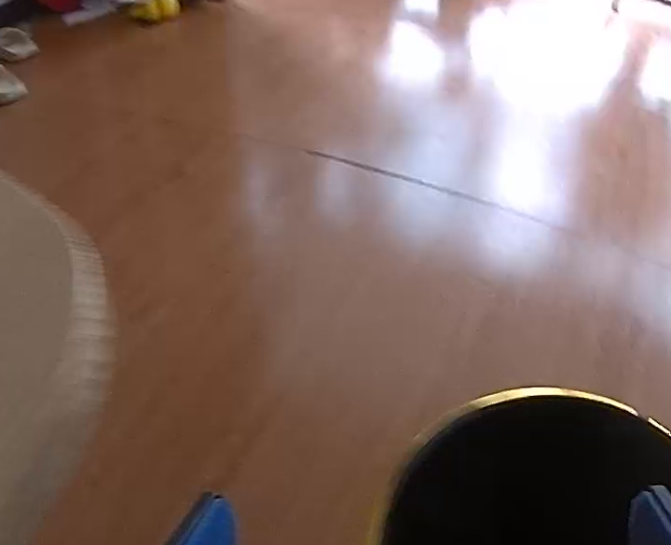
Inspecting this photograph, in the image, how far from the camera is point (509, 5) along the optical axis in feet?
5.931

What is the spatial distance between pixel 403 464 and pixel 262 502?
0.954ft

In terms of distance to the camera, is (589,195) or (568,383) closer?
(568,383)

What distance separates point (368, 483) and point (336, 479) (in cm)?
3.4

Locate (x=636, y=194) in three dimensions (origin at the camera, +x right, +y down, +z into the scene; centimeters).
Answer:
(56.1, -16.3, 97.3)

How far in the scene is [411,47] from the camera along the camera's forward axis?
1.426m

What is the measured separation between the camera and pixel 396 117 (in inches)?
44.55

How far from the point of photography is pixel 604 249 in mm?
849

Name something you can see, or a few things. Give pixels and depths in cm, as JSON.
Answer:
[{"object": "trash bin", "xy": [482, 405], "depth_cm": 34.4}]

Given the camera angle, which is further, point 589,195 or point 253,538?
point 589,195

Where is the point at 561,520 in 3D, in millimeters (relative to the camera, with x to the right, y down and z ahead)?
(186, 206, 419)

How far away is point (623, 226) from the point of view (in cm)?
89.8

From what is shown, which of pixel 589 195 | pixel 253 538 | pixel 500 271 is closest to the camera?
pixel 253 538

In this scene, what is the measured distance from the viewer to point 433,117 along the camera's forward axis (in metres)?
1.138

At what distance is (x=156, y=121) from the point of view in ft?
3.710

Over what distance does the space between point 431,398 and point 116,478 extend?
1.228ft

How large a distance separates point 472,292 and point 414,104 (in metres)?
0.556

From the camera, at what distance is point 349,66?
51.99 inches
